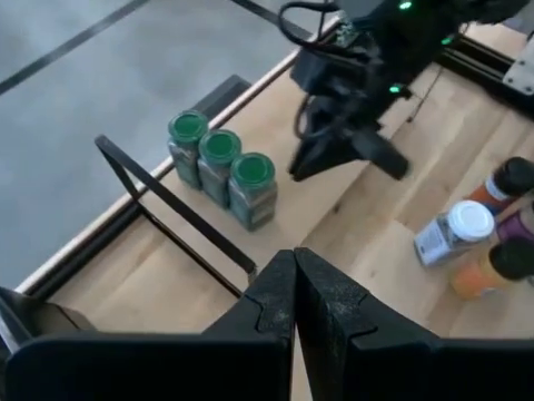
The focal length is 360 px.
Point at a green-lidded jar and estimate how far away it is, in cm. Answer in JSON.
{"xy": [251, 182], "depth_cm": 35.3}
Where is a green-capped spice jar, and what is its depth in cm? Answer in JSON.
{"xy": [188, 127], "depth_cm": 38.6}
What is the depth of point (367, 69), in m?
0.325
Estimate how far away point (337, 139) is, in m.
0.355
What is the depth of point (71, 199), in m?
1.379
